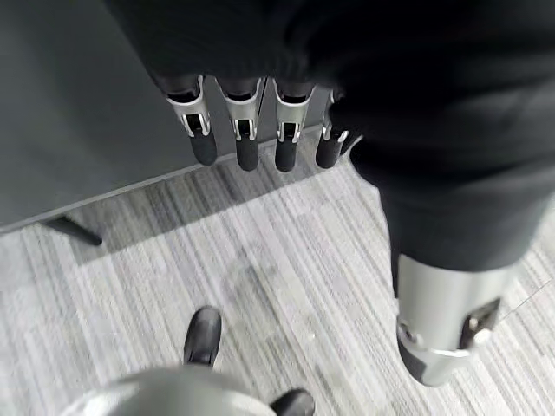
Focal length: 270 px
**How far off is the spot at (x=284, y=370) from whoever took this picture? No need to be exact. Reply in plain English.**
About 58 cm from the camera.

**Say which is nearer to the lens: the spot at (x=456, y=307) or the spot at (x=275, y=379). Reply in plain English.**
I'd say the spot at (x=456, y=307).

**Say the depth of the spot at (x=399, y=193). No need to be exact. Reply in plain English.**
6 cm from the camera.

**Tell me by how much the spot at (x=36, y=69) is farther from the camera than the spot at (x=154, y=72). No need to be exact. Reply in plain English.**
Something like 9 cm.

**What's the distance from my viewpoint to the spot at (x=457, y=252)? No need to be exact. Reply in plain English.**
About 6 cm from the camera.

